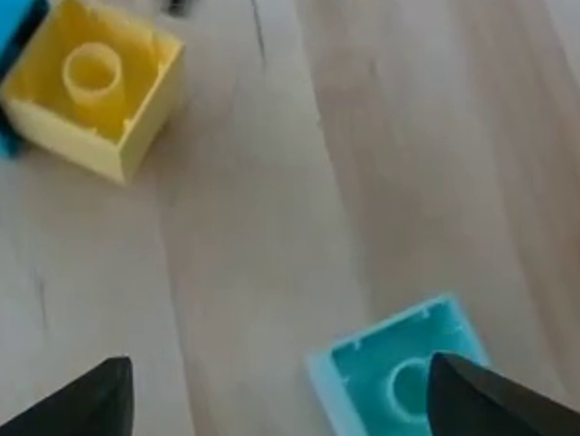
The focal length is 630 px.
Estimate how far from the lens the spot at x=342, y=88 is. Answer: ~0.177 m
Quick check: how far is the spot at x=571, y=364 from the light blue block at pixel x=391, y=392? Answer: ~0.058 m
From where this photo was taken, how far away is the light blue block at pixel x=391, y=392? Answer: ~0.130 m
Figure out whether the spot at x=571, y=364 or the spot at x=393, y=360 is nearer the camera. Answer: the spot at x=393, y=360
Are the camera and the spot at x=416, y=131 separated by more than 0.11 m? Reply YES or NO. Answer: YES
